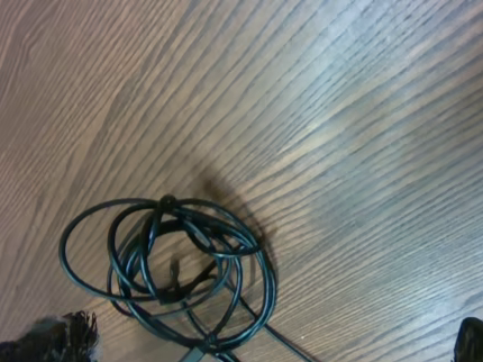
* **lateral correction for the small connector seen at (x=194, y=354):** Left.
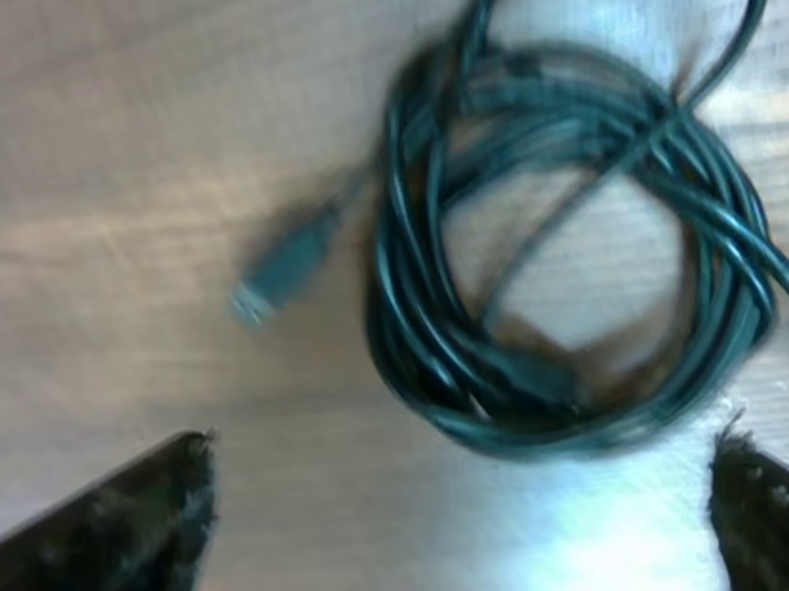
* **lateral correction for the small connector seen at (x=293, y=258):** Left.
